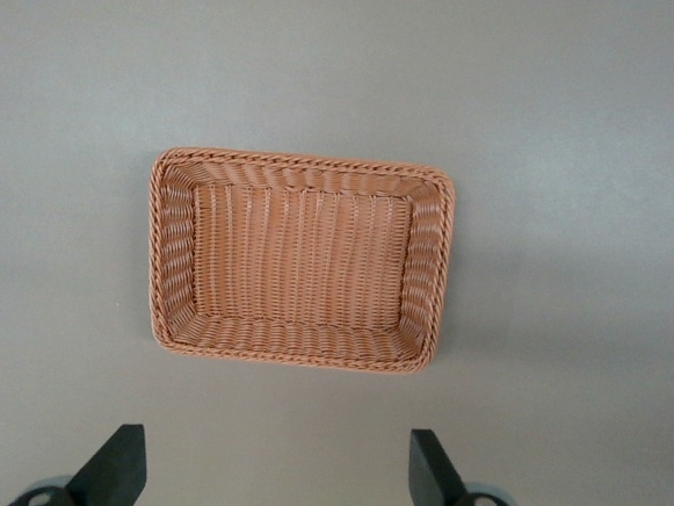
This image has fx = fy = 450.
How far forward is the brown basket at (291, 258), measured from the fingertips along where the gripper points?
About 0.425 meters along the axis.
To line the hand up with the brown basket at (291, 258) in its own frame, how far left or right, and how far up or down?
You'd move 0.009 meters left and 0.058 meters up.
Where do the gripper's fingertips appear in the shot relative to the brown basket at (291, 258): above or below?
In the shot, the gripper's fingertips are below the brown basket at (291, 258).
